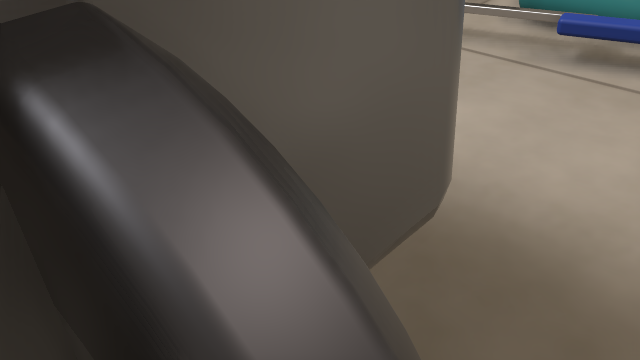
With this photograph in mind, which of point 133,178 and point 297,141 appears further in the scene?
point 297,141

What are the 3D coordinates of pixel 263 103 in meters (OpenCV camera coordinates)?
(-0.017, -0.023, 0.181)

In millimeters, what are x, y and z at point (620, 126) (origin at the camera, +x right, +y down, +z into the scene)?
(308, -55, 612)

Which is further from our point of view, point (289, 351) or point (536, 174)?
point (536, 174)

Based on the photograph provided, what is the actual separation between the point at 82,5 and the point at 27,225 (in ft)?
0.163

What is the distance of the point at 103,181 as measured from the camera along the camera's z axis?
0.099 metres

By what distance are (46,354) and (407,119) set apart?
0.514 ft

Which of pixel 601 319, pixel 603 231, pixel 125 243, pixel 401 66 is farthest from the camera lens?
pixel 603 231

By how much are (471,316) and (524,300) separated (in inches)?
1.65

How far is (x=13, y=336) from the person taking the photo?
5.76 inches

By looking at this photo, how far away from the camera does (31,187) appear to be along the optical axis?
114 millimetres

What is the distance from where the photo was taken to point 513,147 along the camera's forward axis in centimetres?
59.0

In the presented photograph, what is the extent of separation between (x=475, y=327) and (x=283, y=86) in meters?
0.279

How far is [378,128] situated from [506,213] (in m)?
0.307

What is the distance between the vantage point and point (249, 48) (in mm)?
170

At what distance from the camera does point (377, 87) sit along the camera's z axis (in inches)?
8.73

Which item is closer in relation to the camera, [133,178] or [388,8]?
[133,178]

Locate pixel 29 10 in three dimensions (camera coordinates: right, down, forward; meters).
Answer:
(-0.060, -0.035, 0.123)

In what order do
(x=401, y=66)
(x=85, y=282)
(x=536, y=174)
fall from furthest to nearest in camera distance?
(x=536, y=174), (x=401, y=66), (x=85, y=282)

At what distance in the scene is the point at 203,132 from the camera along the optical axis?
110 mm

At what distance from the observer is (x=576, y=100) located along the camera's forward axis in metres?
0.664

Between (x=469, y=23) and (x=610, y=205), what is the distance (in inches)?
18.04

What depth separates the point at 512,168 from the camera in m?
0.560
